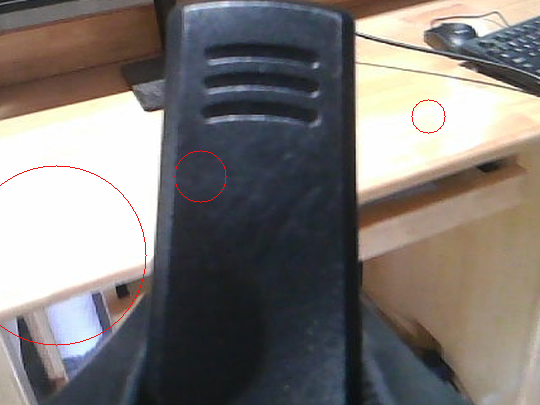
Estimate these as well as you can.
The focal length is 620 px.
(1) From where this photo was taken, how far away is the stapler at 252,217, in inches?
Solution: 4.0 inches
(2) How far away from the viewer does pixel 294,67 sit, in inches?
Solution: 4.3 inches
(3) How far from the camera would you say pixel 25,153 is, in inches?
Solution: 30.7 inches
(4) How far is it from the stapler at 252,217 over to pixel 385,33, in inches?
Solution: 39.7 inches
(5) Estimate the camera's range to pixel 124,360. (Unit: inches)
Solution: 3.6 inches
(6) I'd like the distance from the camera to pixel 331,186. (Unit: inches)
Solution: 4.1 inches
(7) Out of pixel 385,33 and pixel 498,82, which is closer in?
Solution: pixel 498,82
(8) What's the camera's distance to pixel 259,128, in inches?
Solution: 4.2 inches
